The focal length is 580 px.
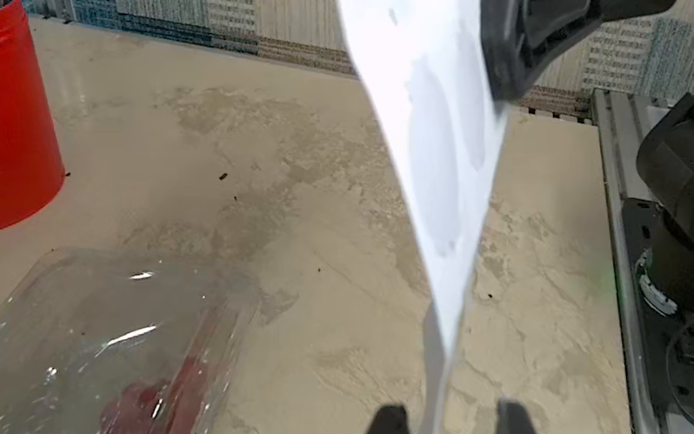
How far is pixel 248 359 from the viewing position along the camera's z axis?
420mm

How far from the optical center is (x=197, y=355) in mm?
402

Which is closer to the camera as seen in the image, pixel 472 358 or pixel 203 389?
pixel 203 389

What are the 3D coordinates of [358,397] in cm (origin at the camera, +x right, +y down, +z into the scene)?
(1.2, 10.2, 39.4)

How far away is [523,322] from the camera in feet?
1.414

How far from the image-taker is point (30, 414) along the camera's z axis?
0.398 metres

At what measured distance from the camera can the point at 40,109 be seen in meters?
0.501

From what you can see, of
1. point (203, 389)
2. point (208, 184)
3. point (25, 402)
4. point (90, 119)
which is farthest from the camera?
point (90, 119)

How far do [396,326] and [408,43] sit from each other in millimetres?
371

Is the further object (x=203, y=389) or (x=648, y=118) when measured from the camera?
(x=648, y=118)

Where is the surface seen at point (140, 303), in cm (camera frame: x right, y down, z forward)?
(-13.5, 5.0, 45.3)

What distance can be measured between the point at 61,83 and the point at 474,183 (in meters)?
0.676

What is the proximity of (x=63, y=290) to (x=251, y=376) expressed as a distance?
150mm

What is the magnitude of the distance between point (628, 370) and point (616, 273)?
86 mm

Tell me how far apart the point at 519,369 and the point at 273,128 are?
13.25 inches

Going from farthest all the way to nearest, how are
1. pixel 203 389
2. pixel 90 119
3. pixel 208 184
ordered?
1. pixel 90 119
2. pixel 208 184
3. pixel 203 389

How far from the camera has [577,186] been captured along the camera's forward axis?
54.2cm

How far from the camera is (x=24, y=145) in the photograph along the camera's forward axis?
0.491 meters

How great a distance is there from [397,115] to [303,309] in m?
0.388

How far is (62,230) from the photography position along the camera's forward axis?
0.513 metres

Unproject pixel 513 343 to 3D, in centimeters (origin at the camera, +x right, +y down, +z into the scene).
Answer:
(12.0, 8.2, 41.8)

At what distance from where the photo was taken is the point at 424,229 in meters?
0.074

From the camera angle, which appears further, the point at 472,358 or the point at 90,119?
the point at 90,119
